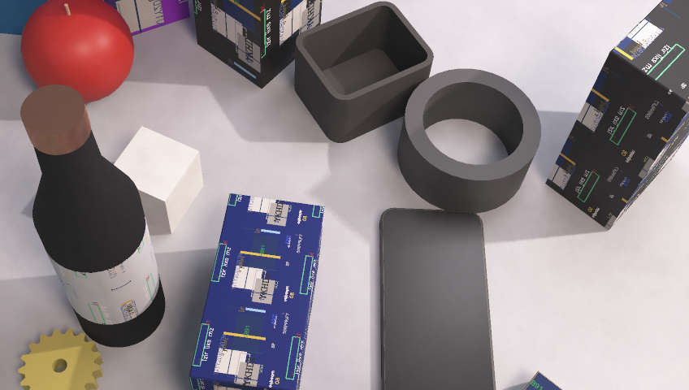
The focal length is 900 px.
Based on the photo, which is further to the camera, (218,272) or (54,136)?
(218,272)

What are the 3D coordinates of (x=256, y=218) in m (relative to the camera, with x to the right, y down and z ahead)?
(-0.057, 0.016, 0.583)

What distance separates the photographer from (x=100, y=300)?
1.789 ft

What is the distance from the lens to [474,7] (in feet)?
2.62

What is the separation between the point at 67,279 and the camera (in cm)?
53.0

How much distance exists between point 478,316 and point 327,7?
312mm

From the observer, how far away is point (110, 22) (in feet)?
2.20

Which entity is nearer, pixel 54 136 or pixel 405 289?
pixel 54 136

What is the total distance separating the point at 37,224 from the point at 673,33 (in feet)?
1.34

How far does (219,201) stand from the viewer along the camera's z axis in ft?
2.22

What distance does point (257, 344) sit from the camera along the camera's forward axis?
539 millimetres

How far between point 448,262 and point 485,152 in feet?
0.36

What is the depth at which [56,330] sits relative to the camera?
60.1cm

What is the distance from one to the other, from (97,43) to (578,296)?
1.306ft

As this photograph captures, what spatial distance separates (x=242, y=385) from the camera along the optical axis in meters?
0.53

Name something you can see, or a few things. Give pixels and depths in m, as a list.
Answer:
- cube [162,176]: 0.629 m
- gear [58,356]: 0.592 m
- bottle [92,223]: 0.482 m

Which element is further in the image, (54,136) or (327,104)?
(327,104)

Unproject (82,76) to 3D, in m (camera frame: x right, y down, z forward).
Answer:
(-0.193, -0.087, 0.662)
